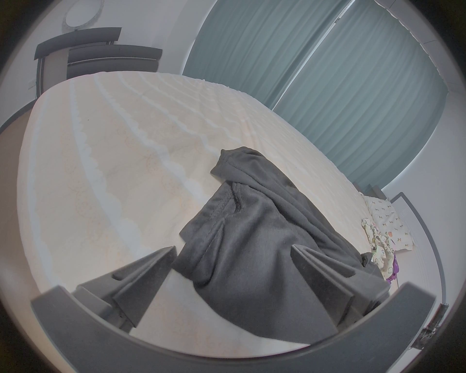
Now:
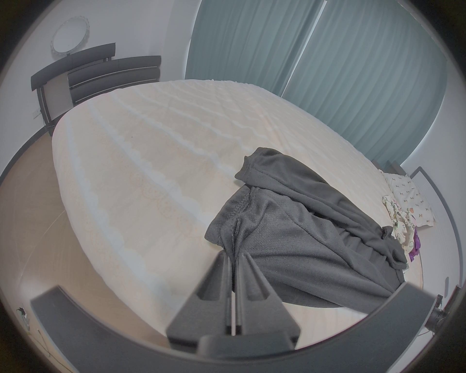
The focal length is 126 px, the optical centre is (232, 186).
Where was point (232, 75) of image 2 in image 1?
[228, 82]
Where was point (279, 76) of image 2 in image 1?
[273, 90]
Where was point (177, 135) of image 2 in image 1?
[134, 123]
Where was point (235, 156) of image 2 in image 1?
[191, 155]
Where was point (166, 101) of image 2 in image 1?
[143, 90]
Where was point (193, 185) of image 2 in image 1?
[122, 181]
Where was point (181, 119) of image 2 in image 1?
[147, 108]
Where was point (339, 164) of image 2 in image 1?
[320, 182]
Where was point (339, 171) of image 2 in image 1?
[318, 189]
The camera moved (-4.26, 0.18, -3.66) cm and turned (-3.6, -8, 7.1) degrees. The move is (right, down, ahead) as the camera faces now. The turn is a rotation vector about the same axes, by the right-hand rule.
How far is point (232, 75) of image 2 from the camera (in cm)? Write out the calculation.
Match in image 1: (228, 82)
Lens distortion: too large to triangulate
Depth by eye ≈ 129.6 cm
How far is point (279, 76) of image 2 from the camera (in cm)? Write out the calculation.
Match in image 1: (273, 90)
Lens distortion: too large to triangulate
Depth by eye ≈ 108.3 cm
